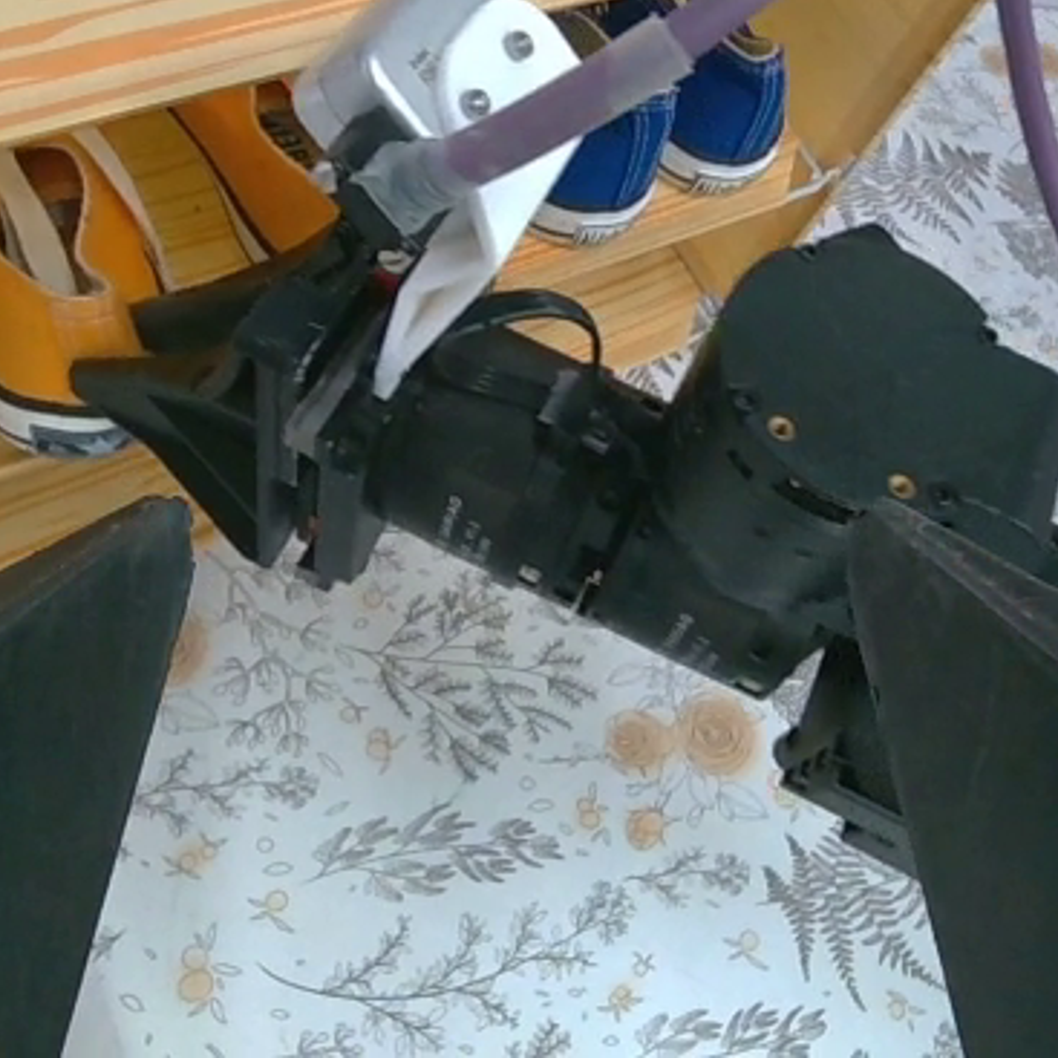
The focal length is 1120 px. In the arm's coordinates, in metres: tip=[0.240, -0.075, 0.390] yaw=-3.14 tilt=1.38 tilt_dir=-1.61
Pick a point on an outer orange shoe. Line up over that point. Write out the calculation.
Outer orange shoe: pixel (283, 209)
Going straight down, the gripper lands at: (329, 843)
Offset right in the image ~ -0.045 m
Offset up in the image ~ 0.179 m
Image right, in the arm's axes = (cos(yaw), sin(yaw)) = (cos(-3.14), sin(-3.14)) = (-1.000, -0.002)
Image up, in the arm's axes = (-sin(yaw), cos(yaw)) = (0.002, -1.000)
Move = offset right * image right + offset up * image up = -0.045 * (-1.000, -0.002) + 0.179 * (0.002, -1.000) = (0.045, -0.179) m
Target = tip + move = (0.240, -0.075) + (0.045, -0.179) = (0.285, -0.254) m
Length of the move = sqrt(0.045**2 + (-0.179)**2) = 0.185 m
Lined up before moving (within 0.02 m)? 0.185 >= 0.02, so no
